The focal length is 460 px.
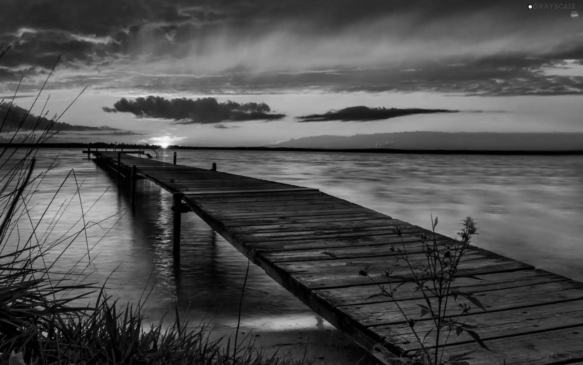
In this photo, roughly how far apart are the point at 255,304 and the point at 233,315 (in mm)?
596

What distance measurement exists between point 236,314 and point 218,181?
226 inches

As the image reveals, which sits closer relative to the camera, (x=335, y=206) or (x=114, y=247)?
(x=335, y=206)

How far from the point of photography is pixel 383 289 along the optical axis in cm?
221

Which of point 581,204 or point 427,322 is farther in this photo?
point 581,204

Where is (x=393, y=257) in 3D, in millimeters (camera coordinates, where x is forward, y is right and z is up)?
(4133, 928, -675)

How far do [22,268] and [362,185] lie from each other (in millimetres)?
26228

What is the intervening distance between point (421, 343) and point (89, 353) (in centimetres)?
182

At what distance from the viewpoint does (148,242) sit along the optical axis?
10.8 metres

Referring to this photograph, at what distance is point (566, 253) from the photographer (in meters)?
11.0

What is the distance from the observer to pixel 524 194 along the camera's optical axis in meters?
24.3

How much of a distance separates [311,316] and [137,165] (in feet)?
50.1

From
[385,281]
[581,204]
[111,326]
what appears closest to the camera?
[111,326]

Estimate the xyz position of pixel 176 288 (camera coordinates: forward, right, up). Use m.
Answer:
(7.30, -1.83, -1.69)

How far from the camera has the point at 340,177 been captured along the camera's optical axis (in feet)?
116

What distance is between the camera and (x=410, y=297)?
3.05 m

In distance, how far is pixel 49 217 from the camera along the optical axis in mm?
13797

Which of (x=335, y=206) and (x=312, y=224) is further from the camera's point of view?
(x=335, y=206)

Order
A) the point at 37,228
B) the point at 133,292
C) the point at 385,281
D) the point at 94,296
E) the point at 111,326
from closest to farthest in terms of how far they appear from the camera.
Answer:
the point at 111,326
the point at 385,281
the point at 94,296
the point at 133,292
the point at 37,228

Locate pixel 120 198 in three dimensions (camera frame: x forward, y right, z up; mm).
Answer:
(18656, -6995, -664)

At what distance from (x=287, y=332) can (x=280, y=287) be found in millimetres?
1814

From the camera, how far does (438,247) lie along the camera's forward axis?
4484 millimetres

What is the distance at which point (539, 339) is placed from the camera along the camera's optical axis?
245cm
